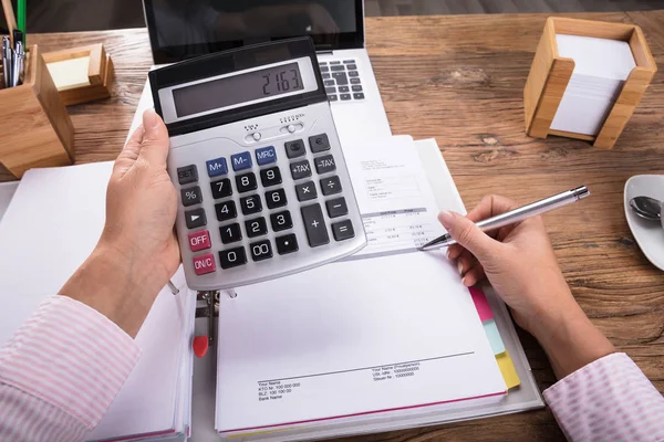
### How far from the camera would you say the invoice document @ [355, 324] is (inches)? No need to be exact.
20

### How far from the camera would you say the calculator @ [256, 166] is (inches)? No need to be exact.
21

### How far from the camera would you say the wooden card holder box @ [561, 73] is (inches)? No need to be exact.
24

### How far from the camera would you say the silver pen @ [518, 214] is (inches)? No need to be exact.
21

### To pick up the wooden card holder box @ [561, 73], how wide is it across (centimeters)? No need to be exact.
13

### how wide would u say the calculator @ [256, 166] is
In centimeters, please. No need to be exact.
14

